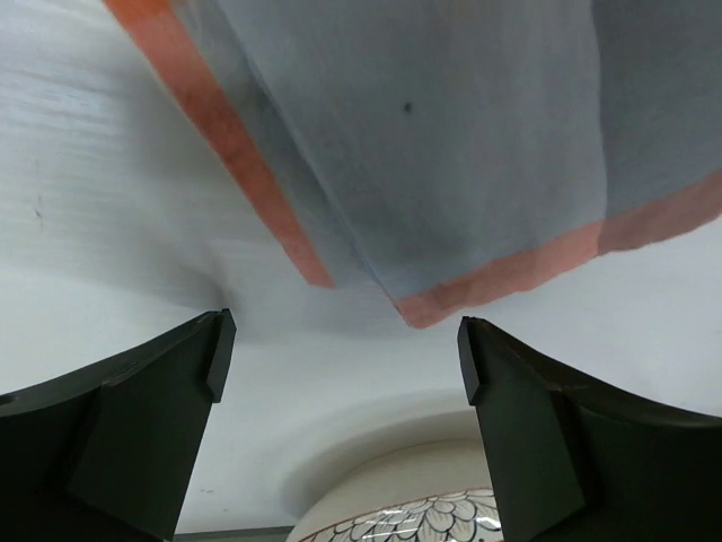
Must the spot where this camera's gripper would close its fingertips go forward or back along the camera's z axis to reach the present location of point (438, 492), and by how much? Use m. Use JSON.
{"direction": "forward", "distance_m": 0.060}

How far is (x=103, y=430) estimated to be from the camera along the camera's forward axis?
82mm

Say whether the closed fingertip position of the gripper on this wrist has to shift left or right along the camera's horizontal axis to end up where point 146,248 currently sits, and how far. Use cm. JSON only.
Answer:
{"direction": "left", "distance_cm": 5.4}

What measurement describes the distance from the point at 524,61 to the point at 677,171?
0.064 meters

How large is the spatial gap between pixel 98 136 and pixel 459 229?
0.320ft

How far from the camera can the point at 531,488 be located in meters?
0.092

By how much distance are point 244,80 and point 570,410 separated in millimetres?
92

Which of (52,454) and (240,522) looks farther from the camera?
(240,522)

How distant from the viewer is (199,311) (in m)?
0.145

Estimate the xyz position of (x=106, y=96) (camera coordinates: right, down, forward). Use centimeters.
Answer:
(-5.4, -3.8, 9.4)

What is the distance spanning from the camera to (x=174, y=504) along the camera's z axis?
0.114m

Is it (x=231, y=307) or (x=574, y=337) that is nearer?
(x=231, y=307)

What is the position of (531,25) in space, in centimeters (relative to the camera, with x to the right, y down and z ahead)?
(3.7, -5.4, 9.5)

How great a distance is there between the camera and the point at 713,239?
0.151 metres

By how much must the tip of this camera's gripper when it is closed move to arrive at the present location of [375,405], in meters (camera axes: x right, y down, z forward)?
(0.013, 0.049, 0.072)

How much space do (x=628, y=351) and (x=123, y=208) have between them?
21.4 cm

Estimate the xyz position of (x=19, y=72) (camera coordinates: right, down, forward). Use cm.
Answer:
(-6.9, -4.1, 8.8)

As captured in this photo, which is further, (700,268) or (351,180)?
(700,268)

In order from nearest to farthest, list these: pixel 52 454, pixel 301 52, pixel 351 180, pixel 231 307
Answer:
pixel 52 454 < pixel 301 52 < pixel 351 180 < pixel 231 307

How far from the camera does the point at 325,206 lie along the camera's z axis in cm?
12.2

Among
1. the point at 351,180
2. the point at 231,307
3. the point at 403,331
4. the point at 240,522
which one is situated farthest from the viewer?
the point at 240,522

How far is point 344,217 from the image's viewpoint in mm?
126

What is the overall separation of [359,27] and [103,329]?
12.3 centimetres

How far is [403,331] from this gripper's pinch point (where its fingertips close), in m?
0.037

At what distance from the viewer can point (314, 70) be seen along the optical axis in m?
0.096

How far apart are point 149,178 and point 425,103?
7.0 cm

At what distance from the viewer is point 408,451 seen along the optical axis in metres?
0.258
